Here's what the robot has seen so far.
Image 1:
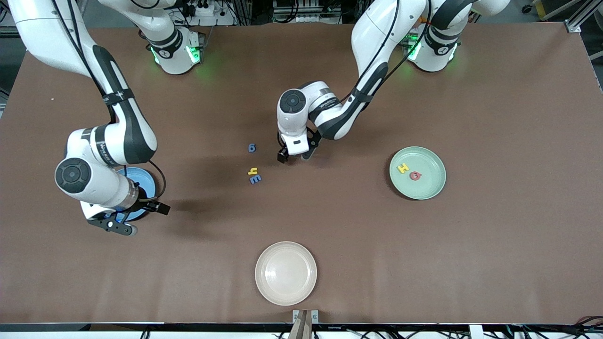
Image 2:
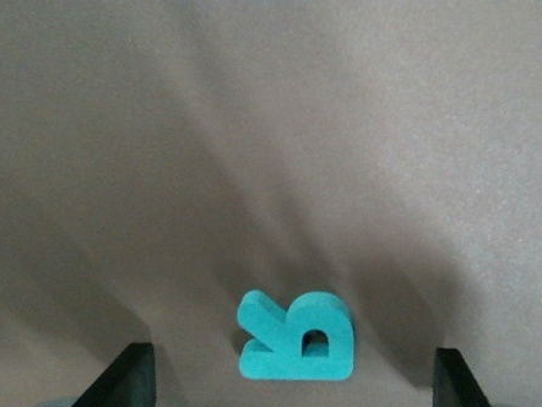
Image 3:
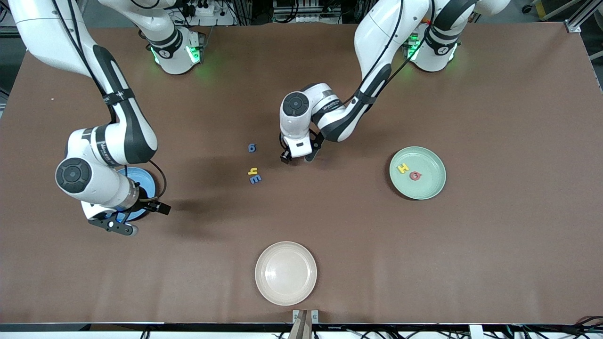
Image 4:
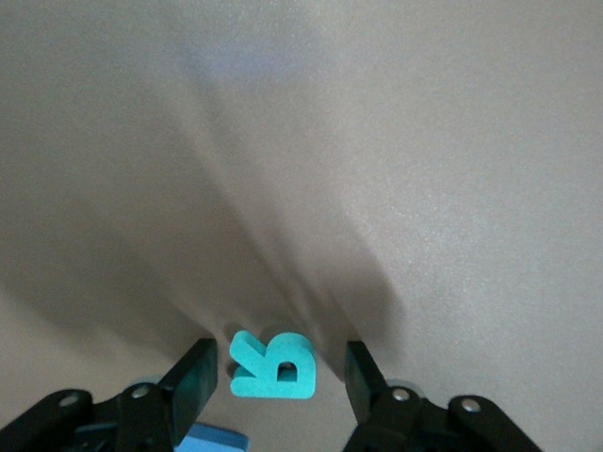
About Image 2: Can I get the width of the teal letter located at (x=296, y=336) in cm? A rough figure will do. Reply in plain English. A grasp on the teal letter located at (x=296, y=336) requires a jaw opening of about 3 cm.
